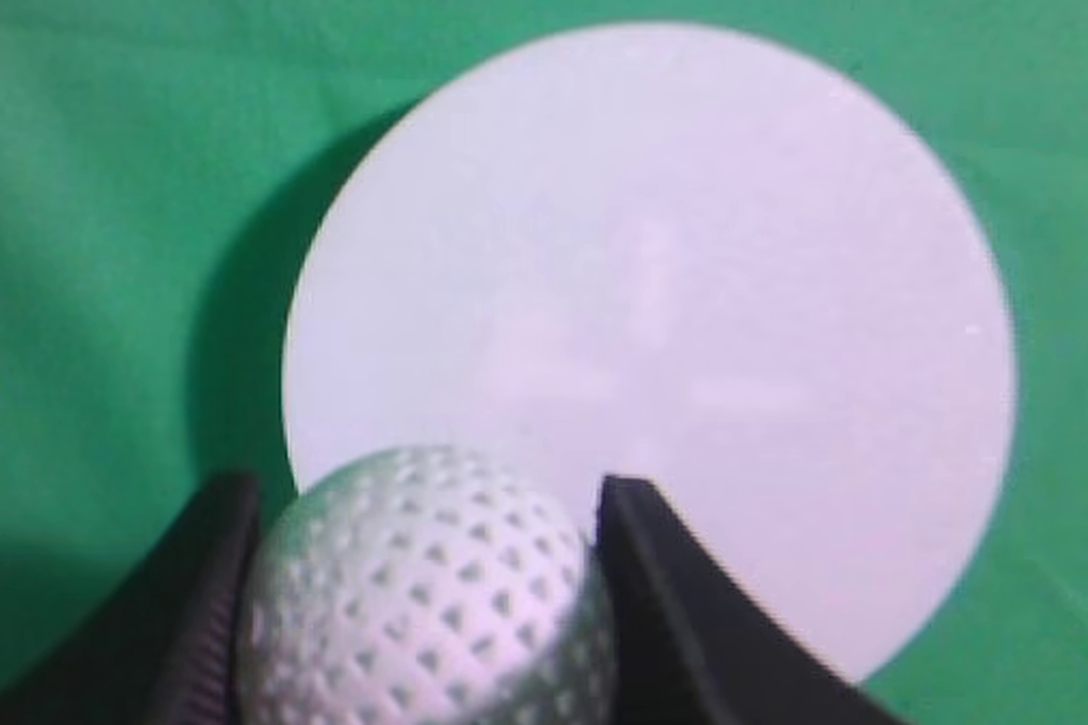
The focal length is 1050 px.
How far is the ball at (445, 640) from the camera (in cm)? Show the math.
Actual span ≈ 3.4 cm
Endpoints: (245, 640), (610, 640)
Apparent span = 610 - 245 = 365 px
Distance from the camera = focal length * actual span / apparent span = 1050 * 3.4 / 365 = 9.8 cm
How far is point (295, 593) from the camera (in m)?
0.10
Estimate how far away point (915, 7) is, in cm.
18.0
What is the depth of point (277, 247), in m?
0.19
